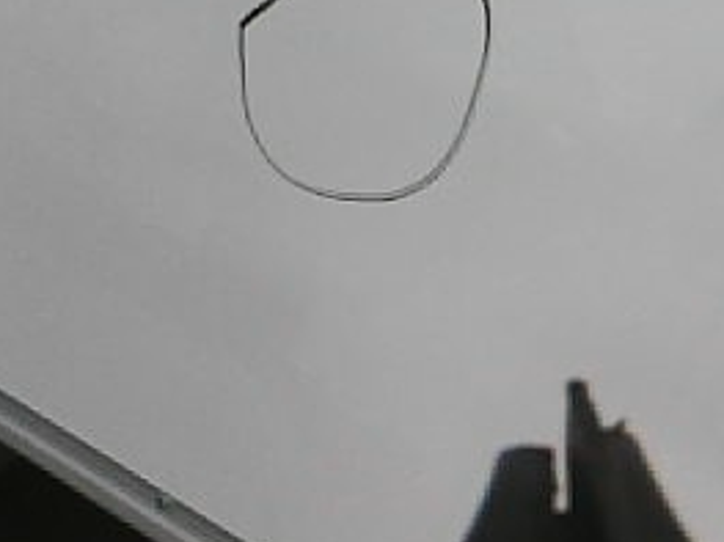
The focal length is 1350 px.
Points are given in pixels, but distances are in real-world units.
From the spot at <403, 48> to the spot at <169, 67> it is 10.4 centimeters.
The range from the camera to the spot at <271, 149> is 48.7 centimeters.
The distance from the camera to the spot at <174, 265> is 51.9 centimeters.
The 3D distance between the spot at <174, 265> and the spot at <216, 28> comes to 8.9 centimeters.
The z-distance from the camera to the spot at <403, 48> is 45.1 centimeters.
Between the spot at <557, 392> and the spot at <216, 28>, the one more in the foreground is the spot at <557, 392>.
